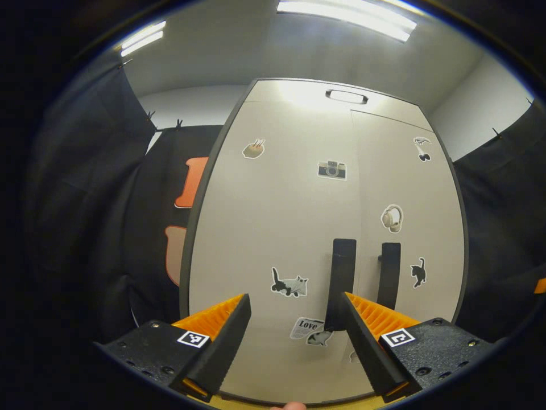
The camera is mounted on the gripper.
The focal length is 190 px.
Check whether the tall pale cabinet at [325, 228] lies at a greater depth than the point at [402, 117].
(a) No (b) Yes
a
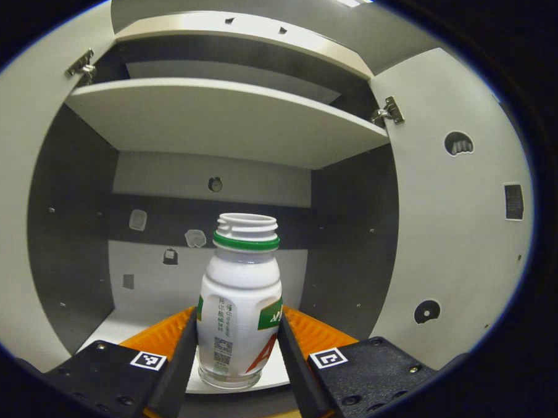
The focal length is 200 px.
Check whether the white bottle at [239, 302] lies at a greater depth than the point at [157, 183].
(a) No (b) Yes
a
